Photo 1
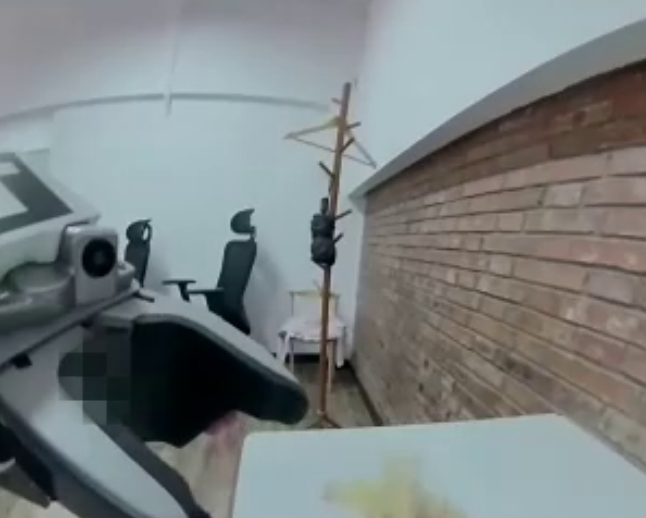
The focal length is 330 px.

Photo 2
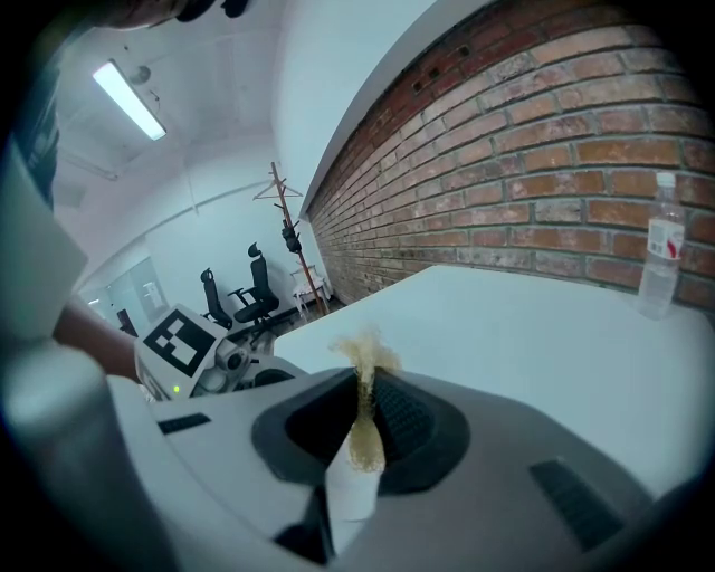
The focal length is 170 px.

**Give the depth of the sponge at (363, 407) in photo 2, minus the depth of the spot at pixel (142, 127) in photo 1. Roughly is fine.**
-2.5 m

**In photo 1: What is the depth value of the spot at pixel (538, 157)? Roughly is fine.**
around 0.7 m

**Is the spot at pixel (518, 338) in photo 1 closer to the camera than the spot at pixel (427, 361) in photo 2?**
no

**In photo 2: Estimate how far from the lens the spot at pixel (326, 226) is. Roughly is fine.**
around 1.7 m

